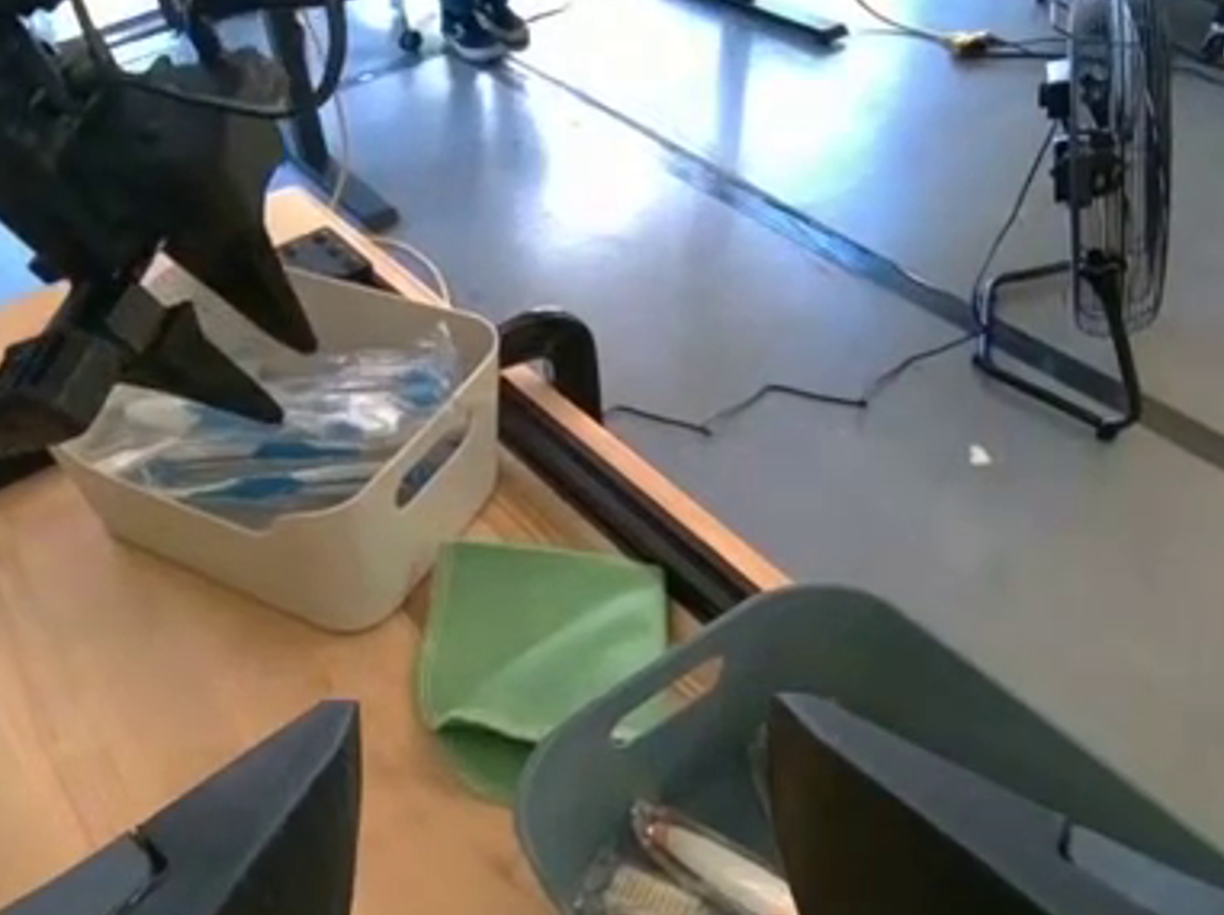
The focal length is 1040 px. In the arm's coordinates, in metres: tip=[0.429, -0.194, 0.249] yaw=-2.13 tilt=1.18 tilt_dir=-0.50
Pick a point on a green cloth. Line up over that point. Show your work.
Green cloth: at (528, 650)
Where the gripper would land: below the picture
Offset right in the picture: about -0.026 m
Offset up in the picture: about 0.210 m
Picture right, in the arm's axes = (cos(yaw), sin(yaw)) = (cos(-2.13), sin(-2.13)) = (-0.531, -0.848)
Picture up, in the arm's axes = (-sin(yaw), cos(yaw)) = (0.848, -0.531)
Move = offset right * picture right + offset up * picture up = -0.026 * (-0.531, -0.848) + 0.210 * (0.848, -0.531) = (0.192, -0.089) m
Goal = tip + move = (0.429, -0.194) + (0.192, -0.089) = (0.621, -0.283) m
Length of the move = sqrt(0.192^2 + (-0.089)^2) = 0.212 m
Lined up before moving (within 0.02 m)? 0.212 >= 0.02, so no
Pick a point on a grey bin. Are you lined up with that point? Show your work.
Grey bin: at (881, 669)
Where the gripper would land: below the picture
Offset right in the picture: about 0.092 m
Offset up in the picture: about 0.153 m
Picture right, in the arm's axes = (cos(yaw), sin(yaw)) = (cos(-2.13), sin(-2.13)) = (-0.531, -0.848)
Picture up, in the arm's axes = (-sin(yaw), cos(yaw)) = (0.848, -0.531)
Move = offset right * picture right + offset up * picture up = 0.092 * (-0.531, -0.848) + 0.153 * (0.848, -0.531) = (0.081, -0.159) m
Goal = tip + move = (0.429, -0.194) + (0.081, -0.159) = (0.510, -0.353) m
Length of the move = sqrt(0.081^2 + (-0.159)^2) = 0.178 m
Lined up (within 0.02 m)? 0.178 >= 0.02, so no
